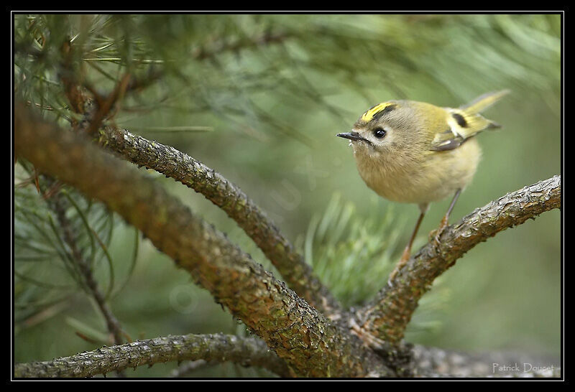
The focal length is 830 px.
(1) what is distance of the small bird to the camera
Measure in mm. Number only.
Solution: 374
